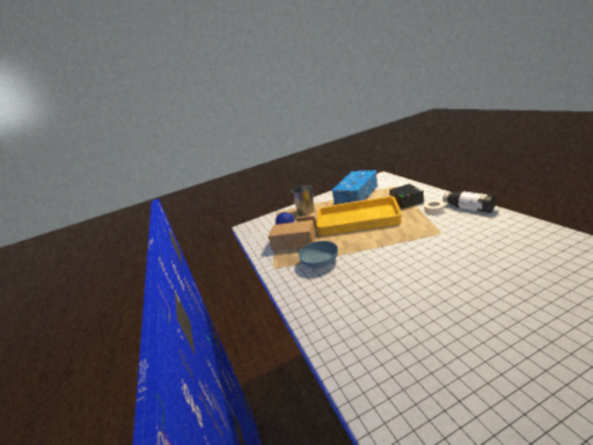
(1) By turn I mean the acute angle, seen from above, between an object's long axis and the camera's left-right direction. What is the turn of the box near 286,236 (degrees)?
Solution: 10 deg
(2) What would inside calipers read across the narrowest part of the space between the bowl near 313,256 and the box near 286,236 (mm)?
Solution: 28 mm
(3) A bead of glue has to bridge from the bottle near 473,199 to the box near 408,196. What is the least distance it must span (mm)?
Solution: 57 mm
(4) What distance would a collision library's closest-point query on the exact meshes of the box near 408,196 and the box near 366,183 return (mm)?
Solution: 76 mm
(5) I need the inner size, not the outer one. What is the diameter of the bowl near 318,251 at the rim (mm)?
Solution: 95 mm
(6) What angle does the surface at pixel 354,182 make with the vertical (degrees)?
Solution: 89 deg
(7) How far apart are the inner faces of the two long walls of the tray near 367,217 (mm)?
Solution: 125 mm
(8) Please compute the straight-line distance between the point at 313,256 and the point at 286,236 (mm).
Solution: 97 mm
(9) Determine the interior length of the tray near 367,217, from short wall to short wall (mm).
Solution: 221 mm
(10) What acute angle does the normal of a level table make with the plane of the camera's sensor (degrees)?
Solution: 25 deg
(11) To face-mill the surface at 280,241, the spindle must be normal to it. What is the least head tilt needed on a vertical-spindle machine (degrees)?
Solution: 89 deg
